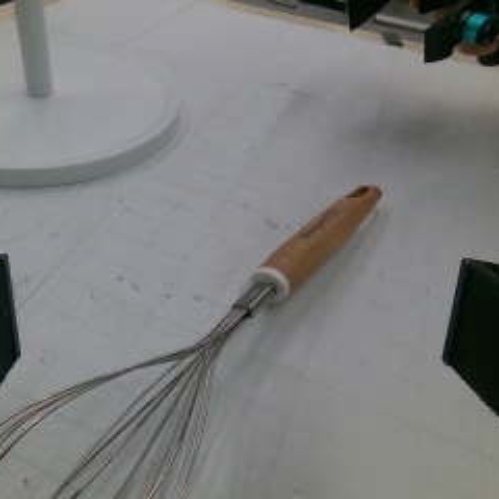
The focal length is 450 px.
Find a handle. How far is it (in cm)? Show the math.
Location: (296, 258)
Endpoints: (305, 225), (332, 252)
Apparent size = √((332 − 305)² + (252 − 225)²) = 38 px
Real size ≈ 1.9 cm
Depth = focal length × real size / apparent size = 450 × 1.9 / 38 = 22.5 cm
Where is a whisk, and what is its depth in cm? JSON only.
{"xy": [152, 435], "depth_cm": 16.6}
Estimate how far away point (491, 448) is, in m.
0.175
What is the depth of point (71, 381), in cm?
17.9
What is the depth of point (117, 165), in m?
0.285
